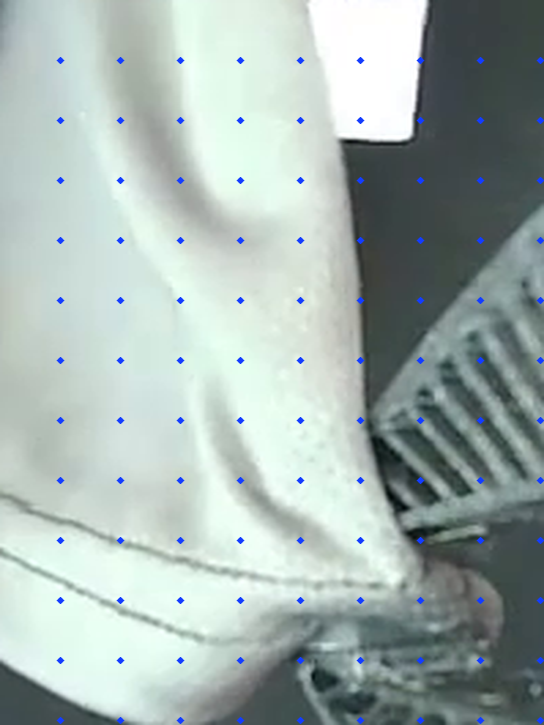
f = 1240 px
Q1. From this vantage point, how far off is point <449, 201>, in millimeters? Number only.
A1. 285

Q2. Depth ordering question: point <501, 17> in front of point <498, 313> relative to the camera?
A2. no

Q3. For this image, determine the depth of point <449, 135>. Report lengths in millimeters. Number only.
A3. 285

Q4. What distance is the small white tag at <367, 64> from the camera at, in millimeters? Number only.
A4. 284

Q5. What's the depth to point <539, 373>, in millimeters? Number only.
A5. 99

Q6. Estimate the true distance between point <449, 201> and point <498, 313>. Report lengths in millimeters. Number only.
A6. 186

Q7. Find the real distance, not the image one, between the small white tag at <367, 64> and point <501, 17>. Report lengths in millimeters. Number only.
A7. 30

